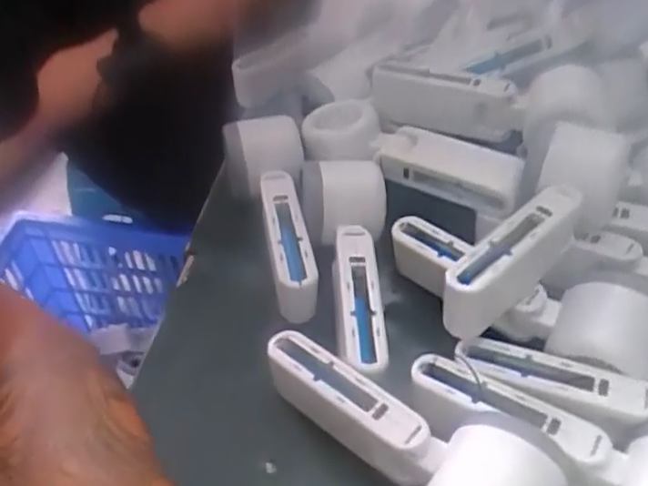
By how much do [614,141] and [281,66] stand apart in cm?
21.6

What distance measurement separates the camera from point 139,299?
0.990 metres

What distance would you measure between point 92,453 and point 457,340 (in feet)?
0.625

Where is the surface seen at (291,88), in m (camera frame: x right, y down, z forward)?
(-0.023, -0.110, 0.473)

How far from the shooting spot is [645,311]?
34.6 cm

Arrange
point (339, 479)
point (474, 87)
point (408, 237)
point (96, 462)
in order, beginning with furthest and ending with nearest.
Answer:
point (474, 87) > point (408, 237) > point (339, 479) > point (96, 462)

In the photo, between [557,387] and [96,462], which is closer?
[96,462]

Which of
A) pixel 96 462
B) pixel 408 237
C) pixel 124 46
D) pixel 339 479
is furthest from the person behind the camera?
pixel 124 46

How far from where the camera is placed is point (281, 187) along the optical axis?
0.425m

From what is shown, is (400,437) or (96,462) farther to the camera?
(400,437)

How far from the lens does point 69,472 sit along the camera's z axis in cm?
27.9

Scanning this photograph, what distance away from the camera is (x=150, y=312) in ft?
3.327

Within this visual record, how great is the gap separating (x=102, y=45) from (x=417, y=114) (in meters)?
0.307

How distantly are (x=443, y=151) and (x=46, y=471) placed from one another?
11.41 inches

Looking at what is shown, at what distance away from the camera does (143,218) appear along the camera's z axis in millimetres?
852

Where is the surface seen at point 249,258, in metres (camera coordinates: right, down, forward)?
(-0.050, 0.010, 0.449)

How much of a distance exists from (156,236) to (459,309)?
58.8 centimetres

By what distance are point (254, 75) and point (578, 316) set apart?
285 mm

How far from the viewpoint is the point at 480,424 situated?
319 millimetres

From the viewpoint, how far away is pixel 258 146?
0.461 metres

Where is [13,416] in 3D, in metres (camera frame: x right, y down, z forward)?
(-0.140, 0.078, 0.297)

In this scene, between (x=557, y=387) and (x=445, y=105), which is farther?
(x=445, y=105)

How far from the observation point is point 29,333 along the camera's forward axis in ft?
1.075
